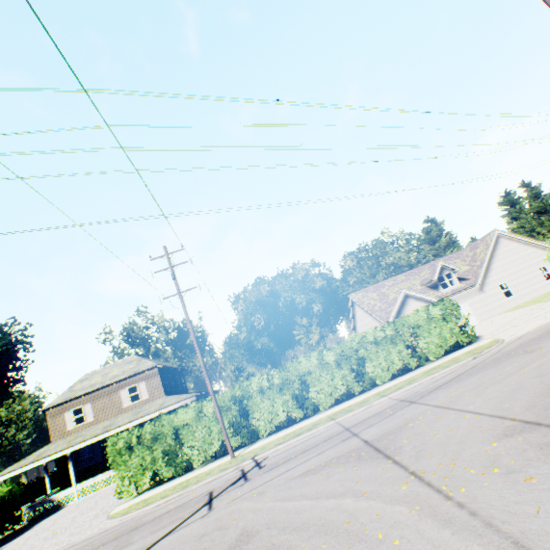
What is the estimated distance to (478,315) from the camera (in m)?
29.8

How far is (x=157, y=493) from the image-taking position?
14.0 meters

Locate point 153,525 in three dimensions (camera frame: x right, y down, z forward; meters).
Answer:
(-4.04, 8.37, 10.08)

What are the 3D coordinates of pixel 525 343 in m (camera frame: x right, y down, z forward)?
(11.09, 3.06, 13.65)

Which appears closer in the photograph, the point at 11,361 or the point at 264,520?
the point at 264,520

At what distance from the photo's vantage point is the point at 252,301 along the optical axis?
67308mm

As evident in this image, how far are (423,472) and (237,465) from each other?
30.1 feet

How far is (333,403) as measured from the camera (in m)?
19.0

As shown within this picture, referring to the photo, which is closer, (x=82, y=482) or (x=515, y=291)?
(x=82, y=482)

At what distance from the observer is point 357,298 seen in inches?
1341

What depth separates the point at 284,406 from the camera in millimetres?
16939

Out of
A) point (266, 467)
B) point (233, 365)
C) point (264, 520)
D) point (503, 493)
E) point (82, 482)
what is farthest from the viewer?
point (233, 365)

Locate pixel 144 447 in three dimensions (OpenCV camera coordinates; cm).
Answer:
(-753, 995, 1749)

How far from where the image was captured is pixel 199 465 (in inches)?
670

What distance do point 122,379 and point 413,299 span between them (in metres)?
28.6

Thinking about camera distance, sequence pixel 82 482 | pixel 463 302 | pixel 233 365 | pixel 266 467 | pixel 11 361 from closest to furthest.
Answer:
1. pixel 266 467
2. pixel 82 482
3. pixel 463 302
4. pixel 11 361
5. pixel 233 365

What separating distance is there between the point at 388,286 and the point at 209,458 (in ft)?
84.9

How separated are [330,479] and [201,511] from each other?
179 inches

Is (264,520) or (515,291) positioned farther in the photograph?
(515,291)

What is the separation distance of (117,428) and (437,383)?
24.1 m

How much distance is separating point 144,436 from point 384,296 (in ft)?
84.9

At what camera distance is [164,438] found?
1624 centimetres

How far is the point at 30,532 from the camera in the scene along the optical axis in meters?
18.5
